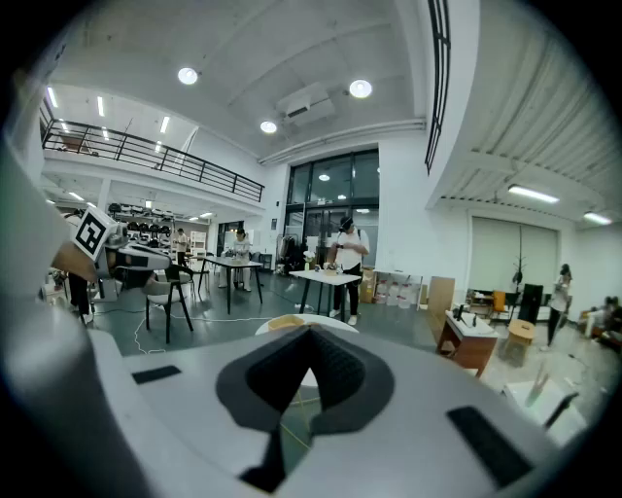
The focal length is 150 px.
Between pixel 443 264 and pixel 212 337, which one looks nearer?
pixel 212 337

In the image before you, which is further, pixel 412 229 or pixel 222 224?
pixel 222 224

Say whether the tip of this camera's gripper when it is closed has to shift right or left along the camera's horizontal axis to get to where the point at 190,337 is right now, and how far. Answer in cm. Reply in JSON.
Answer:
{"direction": "left", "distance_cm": 132.9}

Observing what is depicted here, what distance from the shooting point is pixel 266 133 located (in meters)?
4.277

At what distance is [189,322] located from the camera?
125.0 centimetres

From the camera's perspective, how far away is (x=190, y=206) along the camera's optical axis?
14.526 ft

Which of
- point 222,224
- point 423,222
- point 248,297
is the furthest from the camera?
point 222,224

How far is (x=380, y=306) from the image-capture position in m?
2.815

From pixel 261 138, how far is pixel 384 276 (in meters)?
6.061

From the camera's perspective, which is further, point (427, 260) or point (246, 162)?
point (246, 162)

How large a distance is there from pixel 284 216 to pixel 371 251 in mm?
3310

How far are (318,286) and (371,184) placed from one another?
3421 millimetres

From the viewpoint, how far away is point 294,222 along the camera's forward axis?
5.283 m

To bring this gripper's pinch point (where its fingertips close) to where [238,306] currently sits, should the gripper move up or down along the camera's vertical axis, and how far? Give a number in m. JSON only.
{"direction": "down", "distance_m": 0.875}

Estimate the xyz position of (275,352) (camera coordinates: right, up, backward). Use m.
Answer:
(-0.022, -0.060, -0.076)

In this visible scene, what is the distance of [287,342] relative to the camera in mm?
85

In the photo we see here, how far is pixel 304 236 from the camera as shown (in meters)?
5.041

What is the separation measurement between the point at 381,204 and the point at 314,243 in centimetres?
238.4

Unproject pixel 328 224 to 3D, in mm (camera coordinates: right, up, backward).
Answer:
(531, 861, -4609)

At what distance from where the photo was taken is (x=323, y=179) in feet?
16.005

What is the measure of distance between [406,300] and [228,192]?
5.850 metres

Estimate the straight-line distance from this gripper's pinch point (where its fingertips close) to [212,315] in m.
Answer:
2.358

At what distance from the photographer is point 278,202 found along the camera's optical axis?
5.211 meters

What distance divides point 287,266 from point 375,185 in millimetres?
3818

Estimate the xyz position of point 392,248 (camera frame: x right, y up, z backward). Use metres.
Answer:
(1.989, 0.067, -3.396)

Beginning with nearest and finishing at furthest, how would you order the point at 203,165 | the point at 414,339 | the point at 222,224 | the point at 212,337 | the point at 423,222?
the point at 212,337 < the point at 414,339 < the point at 423,222 < the point at 203,165 < the point at 222,224

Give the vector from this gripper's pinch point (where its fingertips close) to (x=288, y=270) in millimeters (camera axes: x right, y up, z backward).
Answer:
(-818, -620, -4835)
